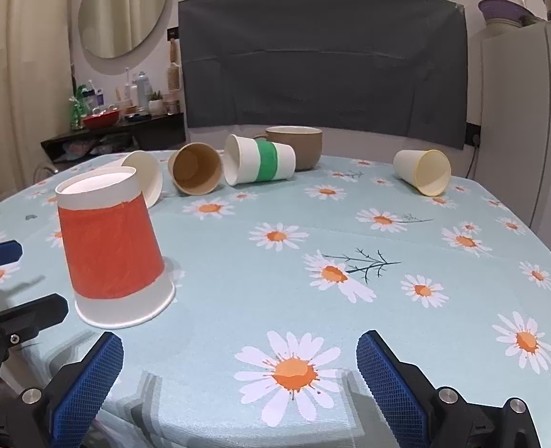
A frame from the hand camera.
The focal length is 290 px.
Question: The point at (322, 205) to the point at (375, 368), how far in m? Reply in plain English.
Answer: From the point at (322, 205) to the point at (375, 368) it is 0.272 metres.

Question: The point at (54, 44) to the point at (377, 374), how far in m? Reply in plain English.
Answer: From the point at (54, 44) to the point at (377, 374) it is 1.758 metres.

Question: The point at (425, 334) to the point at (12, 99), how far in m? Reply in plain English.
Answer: From the point at (425, 334) to the point at (12, 99) it is 1.566 metres.

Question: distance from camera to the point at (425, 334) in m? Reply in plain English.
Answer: The photo places the point at (425, 334) at a depth of 0.164 metres.

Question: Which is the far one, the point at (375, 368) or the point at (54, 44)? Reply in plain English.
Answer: Seen from the camera, of the point at (375, 368) and the point at (54, 44) the further one is the point at (54, 44).

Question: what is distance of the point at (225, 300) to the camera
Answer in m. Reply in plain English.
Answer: The camera is separated from the point at (225, 300) by 0.193 metres.

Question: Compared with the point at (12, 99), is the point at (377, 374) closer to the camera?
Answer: yep

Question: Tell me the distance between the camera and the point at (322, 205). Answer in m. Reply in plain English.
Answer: From the viewpoint of this photo, the point at (322, 205) is 0.354 metres away.

